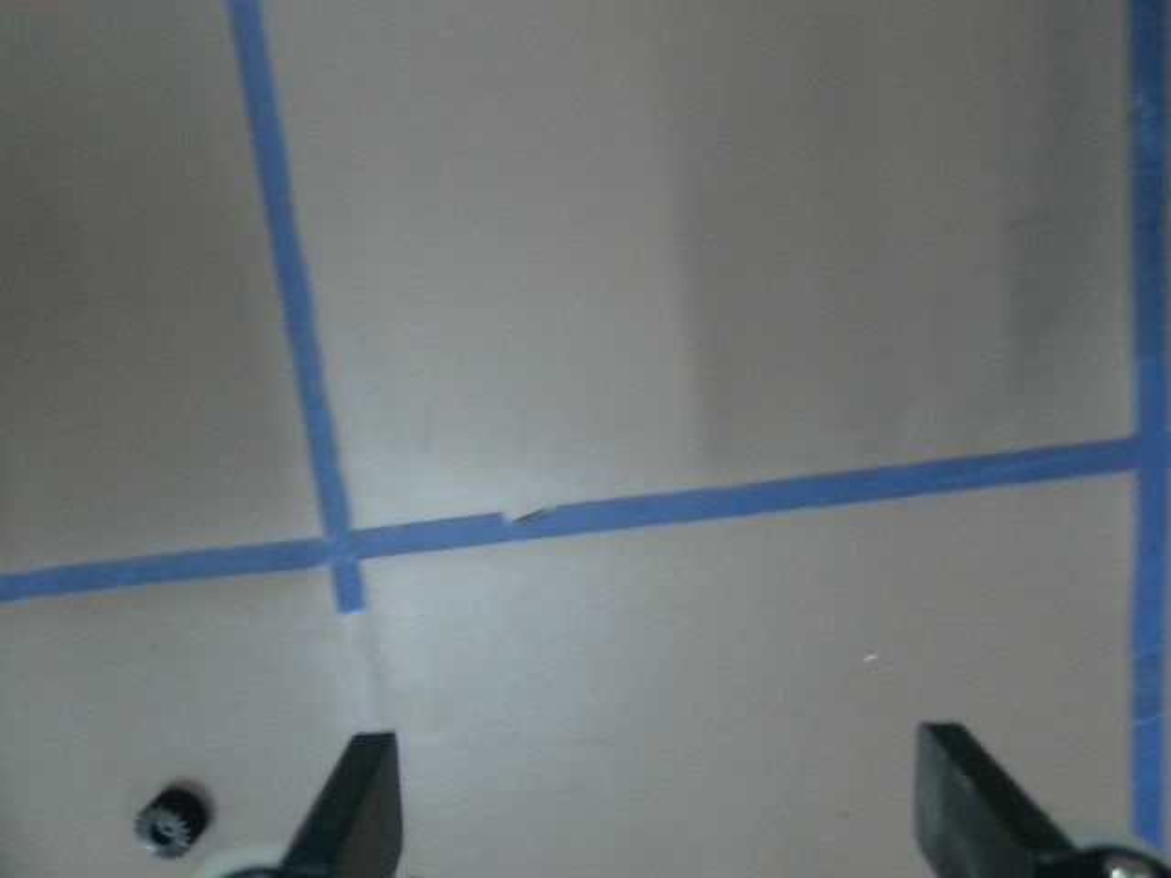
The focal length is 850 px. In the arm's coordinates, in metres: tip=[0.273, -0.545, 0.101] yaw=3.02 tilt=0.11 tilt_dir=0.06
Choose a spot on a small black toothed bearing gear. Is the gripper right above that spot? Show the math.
Small black toothed bearing gear: at (176, 818)
Where the gripper would land: (666, 577)
Error right in the image ≈ -0.171 m
Error up in the image ≈ -0.087 m
Image right, in the arm's axes = (cos(yaw), sin(yaw)) = (cos(3.02), sin(3.02)) = (-0.993, 0.121)
Image up, in the arm's axes = (-sin(yaw), cos(yaw)) = (-0.121, -0.993)
Move = error right · image right + error up · image up = -0.171 · (-0.993, 0.121) + (-0.087) · (-0.121, -0.993) = (0.180, 0.066) m
New position = tip + move = (0.273, -0.545) + (0.180, 0.066) = (0.453, -0.479) m
Length of the move = √(0.180² + 0.066²) = 0.192 m
Lined up (within 0.02 m)? 0.192 ≥ 0.02, so no
